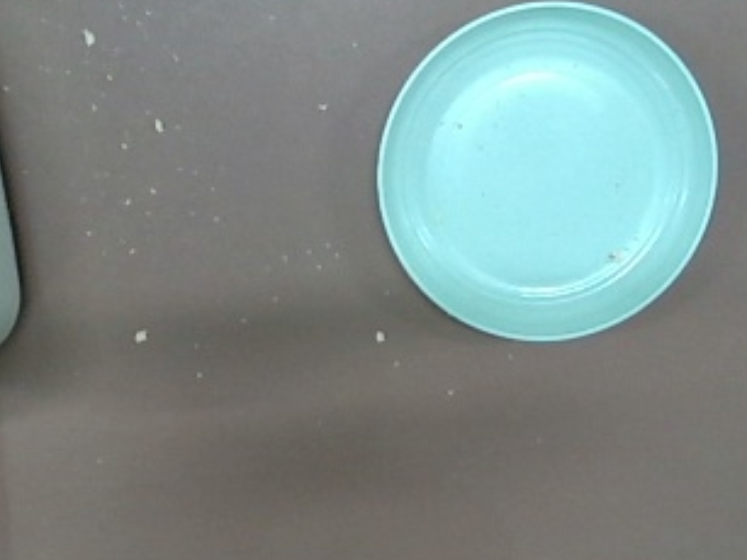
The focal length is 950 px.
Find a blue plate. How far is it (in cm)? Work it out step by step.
Location: (548, 164)
Edge pixels: (378, 171), (716, 171)
Size in pixels = 716 - 378 = 338 px
Actual size: about 19.8 cm
Distance = focal length * actual size / size in pixels = 950 * 19.8 / 338 = 55.7 cm
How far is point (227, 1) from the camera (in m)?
0.555
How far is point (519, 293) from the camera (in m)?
0.581
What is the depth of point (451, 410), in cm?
60.6
